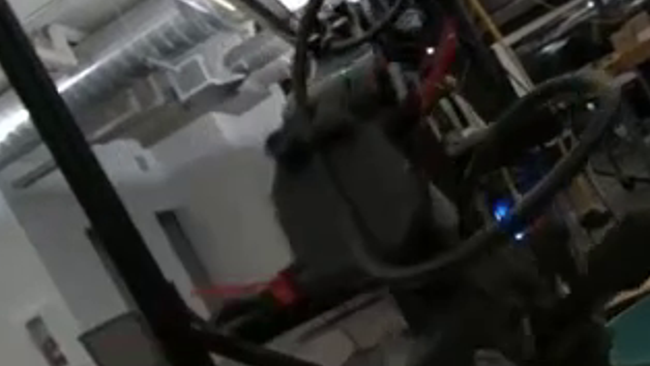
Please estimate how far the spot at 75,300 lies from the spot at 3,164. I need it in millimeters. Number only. 946
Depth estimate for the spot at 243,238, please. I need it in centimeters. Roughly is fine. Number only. 480
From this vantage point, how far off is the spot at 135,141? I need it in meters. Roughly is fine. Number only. 4.88
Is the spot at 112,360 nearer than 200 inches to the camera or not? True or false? True
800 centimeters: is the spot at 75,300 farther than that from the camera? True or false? False
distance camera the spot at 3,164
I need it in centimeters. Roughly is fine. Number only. 426
